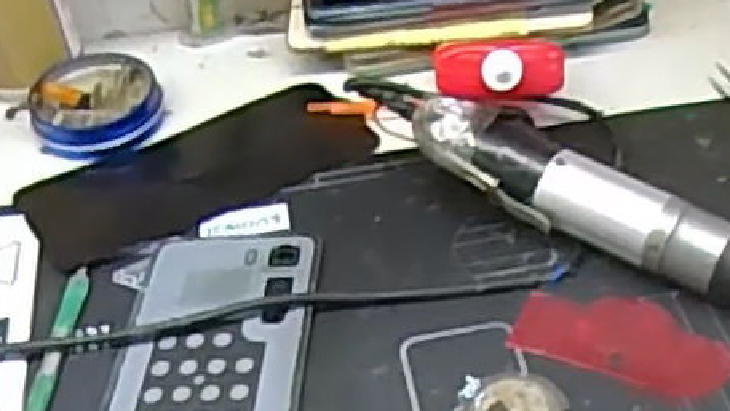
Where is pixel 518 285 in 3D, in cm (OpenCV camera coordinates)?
(6.4, 3.3, 44.1)

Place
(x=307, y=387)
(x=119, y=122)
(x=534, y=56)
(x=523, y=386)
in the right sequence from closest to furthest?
(x=523, y=386)
(x=307, y=387)
(x=534, y=56)
(x=119, y=122)

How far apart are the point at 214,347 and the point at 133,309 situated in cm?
4.3

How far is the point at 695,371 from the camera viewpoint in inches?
15.73

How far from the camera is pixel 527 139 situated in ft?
1.481

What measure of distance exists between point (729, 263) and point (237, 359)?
196mm

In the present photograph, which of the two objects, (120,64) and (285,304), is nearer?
(285,304)

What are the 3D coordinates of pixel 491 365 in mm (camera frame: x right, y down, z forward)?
(49, 62, 414)

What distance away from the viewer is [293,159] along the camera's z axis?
59.1 centimetres

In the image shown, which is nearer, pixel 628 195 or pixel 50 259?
pixel 628 195

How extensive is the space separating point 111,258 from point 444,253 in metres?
0.144

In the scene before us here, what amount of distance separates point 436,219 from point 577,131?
3.26 inches

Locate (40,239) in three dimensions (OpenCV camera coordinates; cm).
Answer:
(-14.1, 1.5, 48.7)

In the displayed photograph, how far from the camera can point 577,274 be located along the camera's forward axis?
17.37 inches

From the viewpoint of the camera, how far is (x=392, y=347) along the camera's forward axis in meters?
0.423

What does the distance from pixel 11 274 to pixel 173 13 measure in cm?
19.6

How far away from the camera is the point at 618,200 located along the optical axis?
1.400 ft

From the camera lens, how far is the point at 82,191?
1.686 feet

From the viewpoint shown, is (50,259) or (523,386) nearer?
(523,386)

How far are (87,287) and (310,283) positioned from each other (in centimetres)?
9.5

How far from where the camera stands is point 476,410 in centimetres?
37.0

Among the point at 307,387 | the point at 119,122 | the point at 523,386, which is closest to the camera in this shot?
the point at 523,386

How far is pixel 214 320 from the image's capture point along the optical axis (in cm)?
44.1
